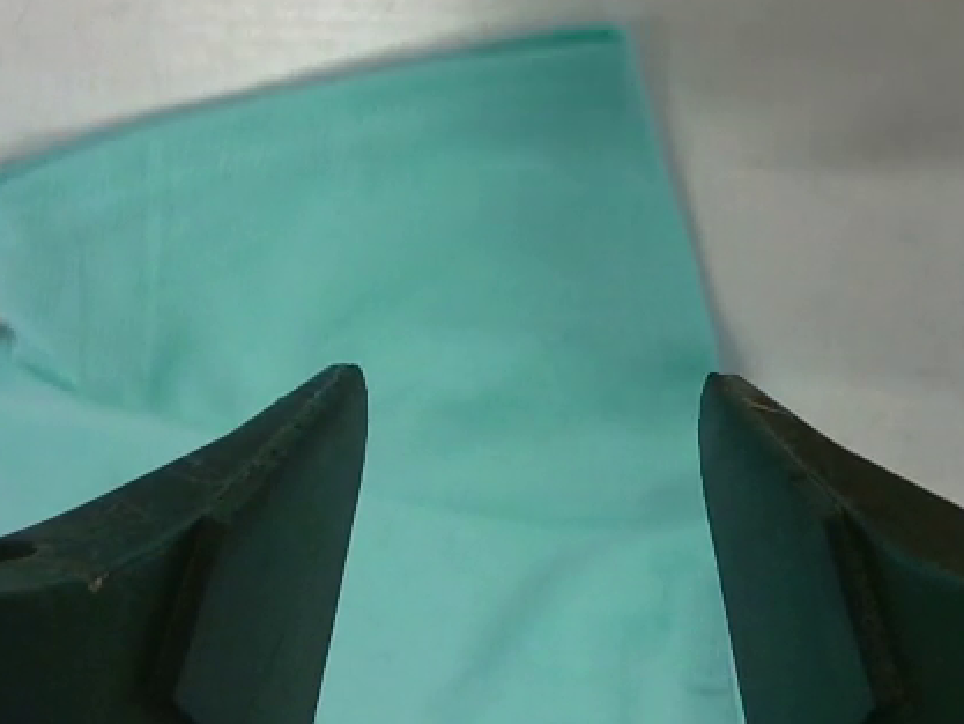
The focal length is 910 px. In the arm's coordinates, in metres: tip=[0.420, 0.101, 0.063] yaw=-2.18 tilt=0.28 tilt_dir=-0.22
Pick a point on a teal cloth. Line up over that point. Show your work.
Teal cloth: at (451, 223)
Spot straight below the gripper: (560, 225)
Gap right in the image ≈ -0.023 m
Gap up in the image ≈ -0.002 m
Image right, in the arm's axes = (cos(yaw), sin(yaw)) = (cos(-2.18), sin(-2.18)) = (-0.572, -0.820)
Image up, in the arm's axes = (-sin(yaw), cos(yaw)) = (0.820, -0.572)
Move = gap right × image right + gap up × image up = -0.023 × (-0.572, -0.820) + (-0.002) × (0.820, -0.572) = (0.012, 0.020) m
Goal = tip + move = (0.420, 0.101) + (0.012, 0.020) = (0.432, 0.121) m
Distance to move = √(0.012² + 0.020²) = 0.023 m
Lined up already (within 0.02 m)? 0.023 ≥ 0.02, so no
